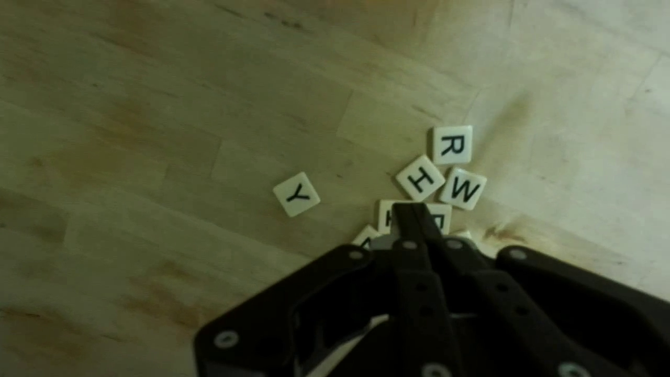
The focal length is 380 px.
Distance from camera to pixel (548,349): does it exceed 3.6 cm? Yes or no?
yes
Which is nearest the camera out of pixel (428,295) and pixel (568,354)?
pixel (568,354)
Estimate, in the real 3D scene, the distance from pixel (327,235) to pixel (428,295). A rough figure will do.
12 cm
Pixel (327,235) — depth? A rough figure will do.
21 cm
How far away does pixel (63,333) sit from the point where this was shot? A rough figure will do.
23 cm
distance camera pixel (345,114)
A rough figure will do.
19 cm
